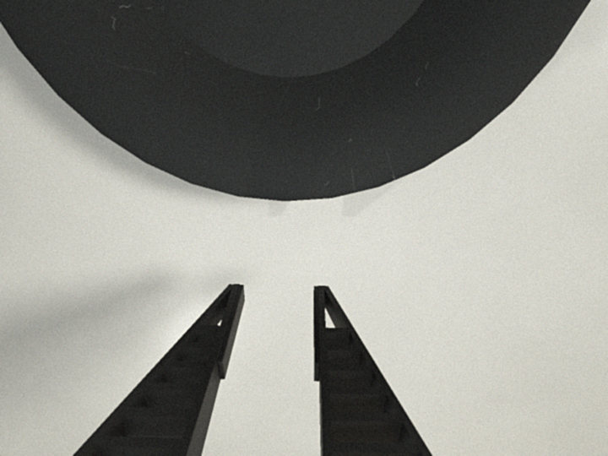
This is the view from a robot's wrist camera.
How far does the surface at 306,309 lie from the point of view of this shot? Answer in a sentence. Looking through the camera, the surface at 306,309 is about 0.160 m away.
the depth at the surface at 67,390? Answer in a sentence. The camera sees the surface at 67,390 at a depth of 0.178 m.
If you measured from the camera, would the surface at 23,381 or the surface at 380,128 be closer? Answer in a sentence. Checking the surface at 23,381 against the surface at 380,128, the one with less depth is the surface at 380,128.
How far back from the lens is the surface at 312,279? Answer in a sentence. The distance between the lens and the surface at 312,279 is 0.154 m.
